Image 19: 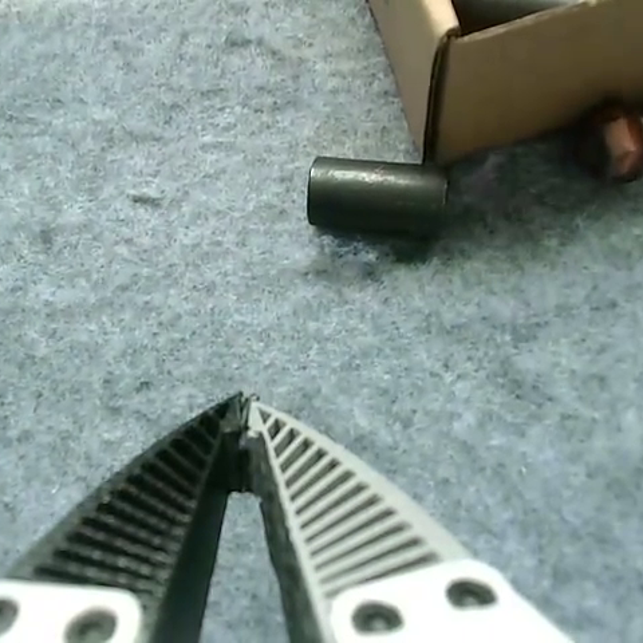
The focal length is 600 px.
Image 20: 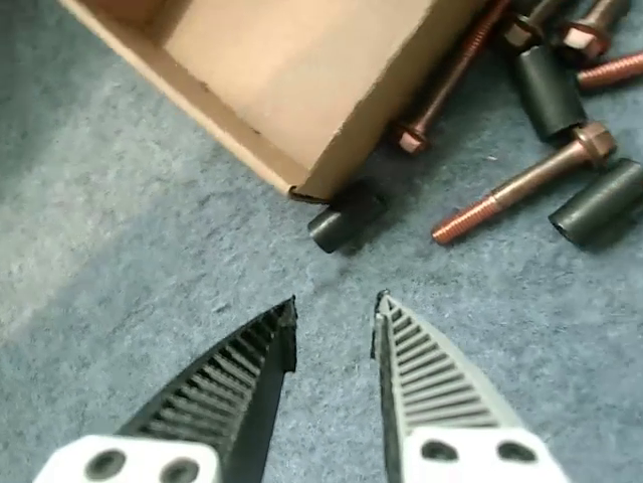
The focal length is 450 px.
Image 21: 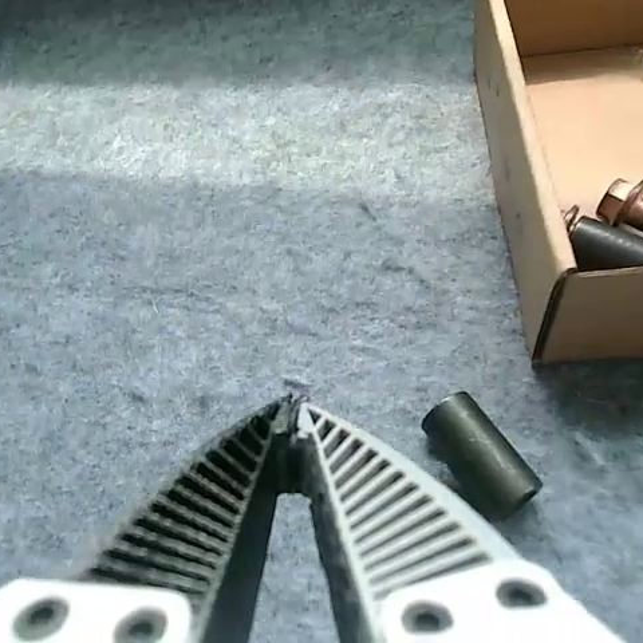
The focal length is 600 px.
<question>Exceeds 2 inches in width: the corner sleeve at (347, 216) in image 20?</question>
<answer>No</answer>
